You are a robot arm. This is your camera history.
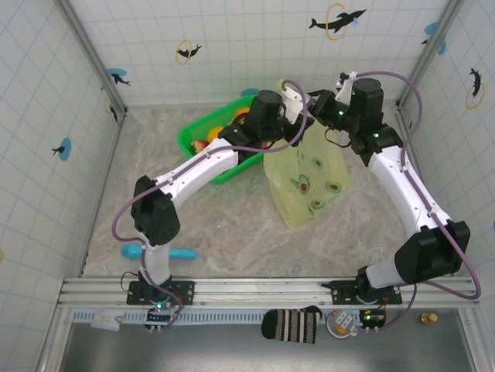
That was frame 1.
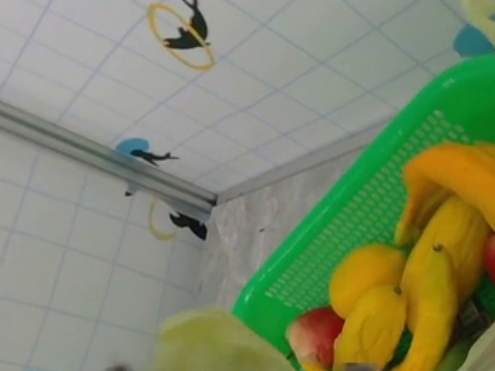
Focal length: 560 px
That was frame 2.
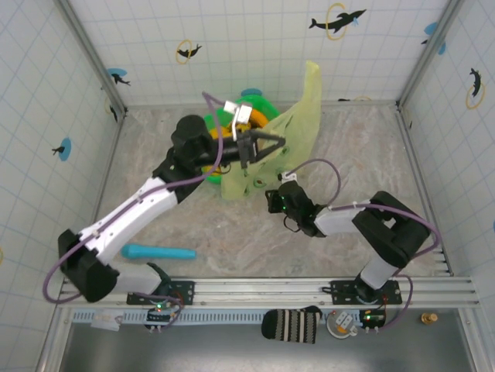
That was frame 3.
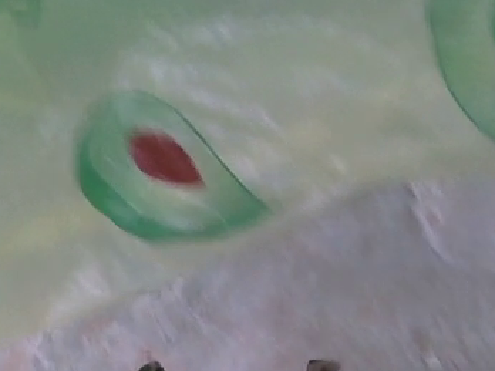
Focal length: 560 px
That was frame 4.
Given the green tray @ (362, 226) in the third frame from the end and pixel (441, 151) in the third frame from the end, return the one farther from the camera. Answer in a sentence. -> It's the green tray @ (362, 226) in the third frame from the end.
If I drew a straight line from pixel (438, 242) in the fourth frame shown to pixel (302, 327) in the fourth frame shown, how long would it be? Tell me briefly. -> Around 1.6 inches.
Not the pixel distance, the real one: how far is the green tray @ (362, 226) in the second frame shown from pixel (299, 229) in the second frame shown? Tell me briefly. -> About 2.3 inches.
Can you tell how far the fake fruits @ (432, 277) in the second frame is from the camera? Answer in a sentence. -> That's 16.3 inches.
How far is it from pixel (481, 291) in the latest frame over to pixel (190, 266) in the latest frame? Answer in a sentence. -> The distance is about 3.0 inches.
